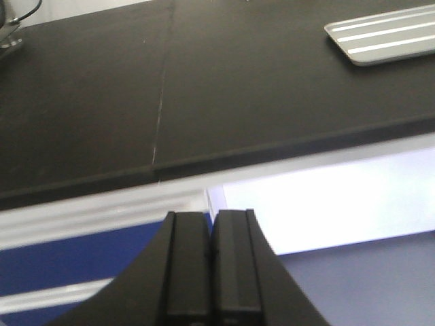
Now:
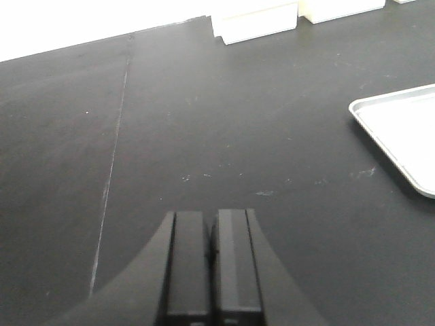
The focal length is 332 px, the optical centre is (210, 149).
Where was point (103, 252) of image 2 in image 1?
[164, 97]
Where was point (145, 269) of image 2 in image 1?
on the gripper
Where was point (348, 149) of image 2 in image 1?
[318, 49]
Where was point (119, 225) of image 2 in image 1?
[172, 87]
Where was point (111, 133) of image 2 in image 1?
[162, 50]
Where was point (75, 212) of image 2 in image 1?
[144, 84]
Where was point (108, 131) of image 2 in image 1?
[160, 49]
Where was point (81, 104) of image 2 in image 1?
[139, 38]
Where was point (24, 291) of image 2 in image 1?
[120, 113]
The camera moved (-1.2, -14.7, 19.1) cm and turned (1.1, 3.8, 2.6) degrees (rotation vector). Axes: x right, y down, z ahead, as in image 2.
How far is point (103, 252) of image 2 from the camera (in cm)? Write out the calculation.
In image 1: (164, 97)
Lens distortion: small
Corrected for the turn = (164, 97) rotated by (-1.1, -3.8, -2.6) degrees = (139, 106)
Shift in y = 106 - 252 = -146 px
Pixels from centre = 106 - 149 = -43 px
Depth = (focal length · move down - pixels from centre · move ahead) / shift = (332 · (-14.7) - (-43) · 19.1) / (-146) = (-4880.4 - (-821.3)) / (-146) = -4059.1 / (-146) = 27.8 cm
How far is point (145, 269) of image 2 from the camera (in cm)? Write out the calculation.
In image 1: it moves with the camera, so can't triangulate
Depth ≈ 8.0 cm
